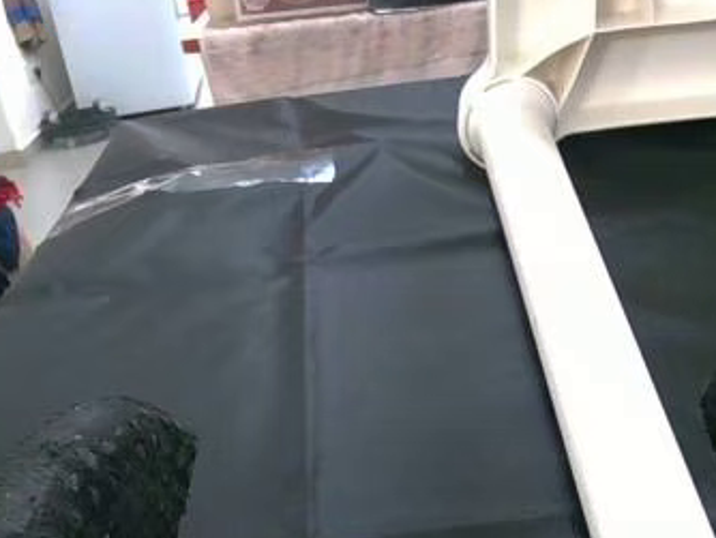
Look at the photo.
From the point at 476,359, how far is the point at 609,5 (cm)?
Measured in 3D, the distance from the point at 476,359 to the point at 609,5 is 23 cm.

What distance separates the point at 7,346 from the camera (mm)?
Looking through the camera, the point at 7,346 is about 358 mm away.

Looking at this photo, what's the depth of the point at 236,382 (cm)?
The point at 236,382 is at a depth of 31 cm.

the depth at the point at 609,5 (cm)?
The distance from the camera to the point at 609,5 is 44 cm.

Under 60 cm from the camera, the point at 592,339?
Yes.

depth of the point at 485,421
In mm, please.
The depth of the point at 485,421 is 265 mm.

